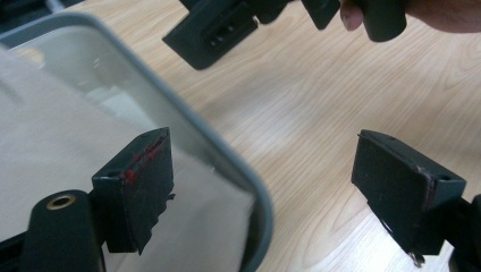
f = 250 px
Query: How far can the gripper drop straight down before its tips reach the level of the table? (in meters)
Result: I'd estimate 0.121 metres.
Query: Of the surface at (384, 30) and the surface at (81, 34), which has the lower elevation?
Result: It's the surface at (81, 34).
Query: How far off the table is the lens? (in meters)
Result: The camera is at 0.222 metres.
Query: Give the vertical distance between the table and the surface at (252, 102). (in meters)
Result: It's 0.000 metres up.
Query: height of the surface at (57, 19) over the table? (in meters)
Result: Its height is 0.089 metres.
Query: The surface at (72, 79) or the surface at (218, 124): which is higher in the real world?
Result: The surface at (72, 79) is higher.
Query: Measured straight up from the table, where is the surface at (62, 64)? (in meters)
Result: It's 0.050 metres up.
